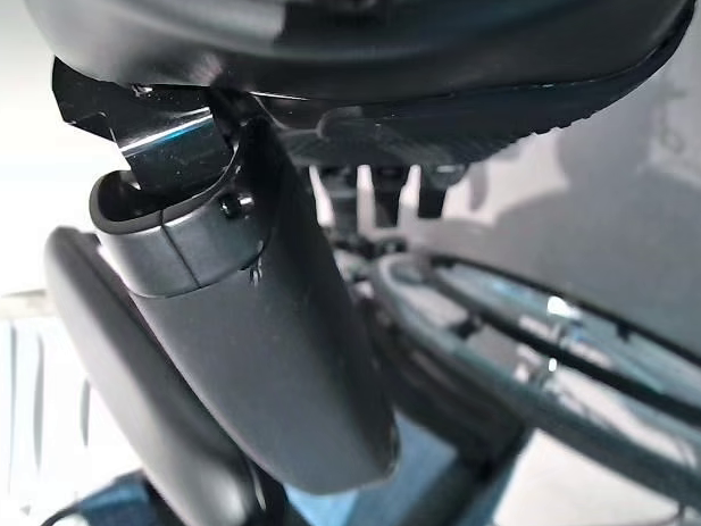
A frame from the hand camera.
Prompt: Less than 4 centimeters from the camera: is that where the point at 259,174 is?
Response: no

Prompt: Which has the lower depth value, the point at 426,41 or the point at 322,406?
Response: The point at 426,41 is closest.

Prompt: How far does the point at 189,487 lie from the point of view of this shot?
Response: Looks like 13.2 centimeters.

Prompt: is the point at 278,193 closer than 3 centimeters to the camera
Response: no

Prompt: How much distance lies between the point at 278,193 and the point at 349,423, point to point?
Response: Somewhere around 5.5 centimeters.

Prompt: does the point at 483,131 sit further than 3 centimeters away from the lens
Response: yes

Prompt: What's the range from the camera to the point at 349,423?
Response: I'd estimate 8.0 centimeters.

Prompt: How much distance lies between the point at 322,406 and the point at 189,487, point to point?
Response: approx 9.8 centimeters

